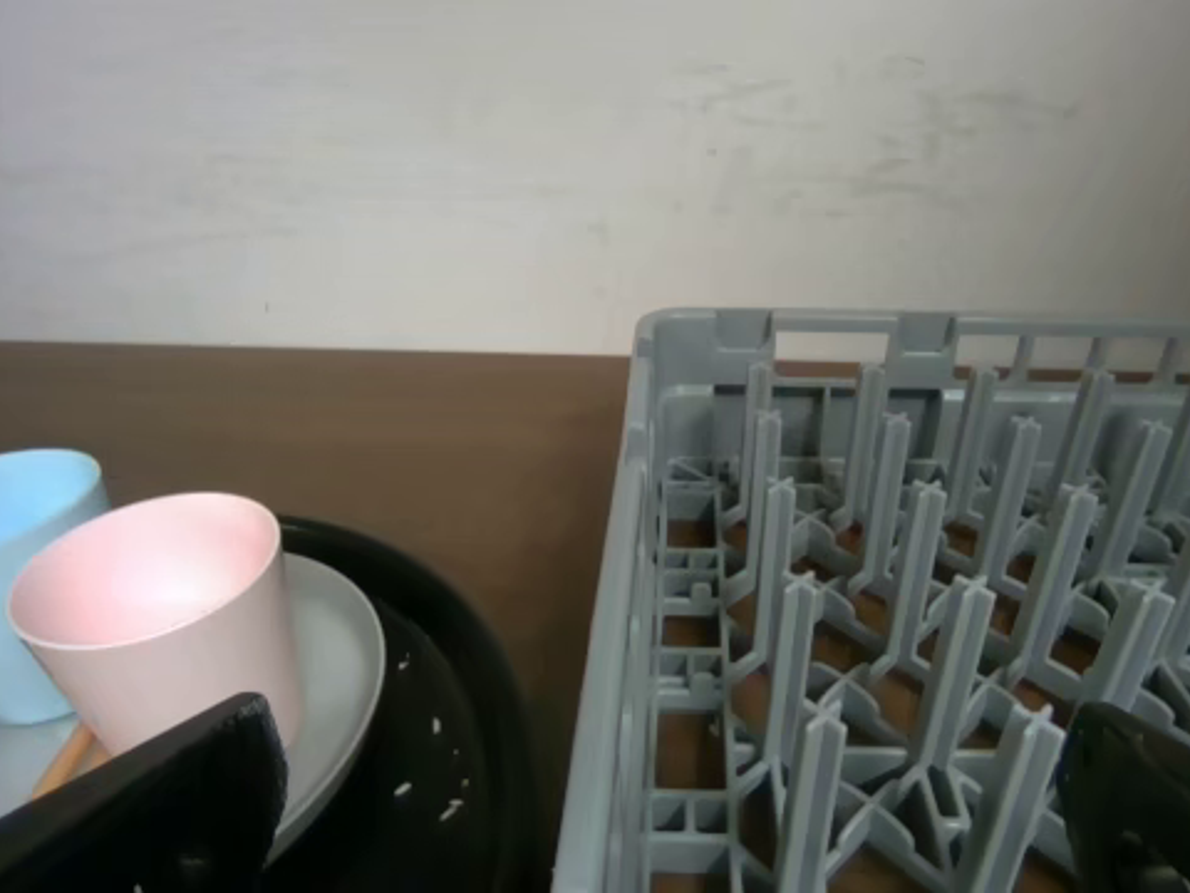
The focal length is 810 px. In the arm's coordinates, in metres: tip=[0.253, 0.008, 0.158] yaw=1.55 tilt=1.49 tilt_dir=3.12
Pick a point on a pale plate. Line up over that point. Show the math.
Pale plate: at (8, 755)
Spot straight below the gripper: below the picture
Offset right in the picture ~ -0.236 m
Offset up in the picture ~ 0.128 m
Picture right, in the arm's axes = (cos(yaw), sin(yaw)) = (cos(1.55), sin(1.55)) = (0.021, 1.000)
Picture up, in the arm's axes = (-sin(yaw), cos(yaw)) = (-1.000, 0.021)
Move = offset right * picture right + offset up * picture up = -0.236 * (0.021, 1.000) + 0.128 * (-1.000, 0.021) = (-0.133, -0.233) m
Goal = tip + move = (0.253, 0.008) + (-0.133, -0.233) = (0.120, -0.225) m
Distance to move = sqrt((-0.133)**2 + (-0.233)**2) = 0.268 m
Already lined up (within 0.02 m)? 0.268 >= 0.02, so no
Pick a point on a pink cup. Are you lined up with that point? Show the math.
Pink cup: at (147, 608)
Spot straight below the gripper: below the picture
Offset right in the picture ~ -0.183 m
Offset up in the picture ~ 0.151 m
Picture right, in the arm's axes = (cos(yaw), sin(yaw)) = (cos(1.55), sin(1.55)) = (0.021, 1.000)
Picture up, in the arm's axes = (-sin(yaw), cos(yaw)) = (-1.000, 0.021)
Move = offset right * picture right + offset up * picture up = -0.183 * (0.021, 1.000) + 0.151 * (-1.000, 0.021) = (-0.155, -0.180) m
Goal = tip + move = (0.253, 0.008) + (-0.155, -0.180) = (0.098, -0.172) m
Distance to move = sqrt((-0.155)**2 + (-0.180)**2) = 0.238 m
Lined up (within 0.02 m)? 0.238 >= 0.02, so no
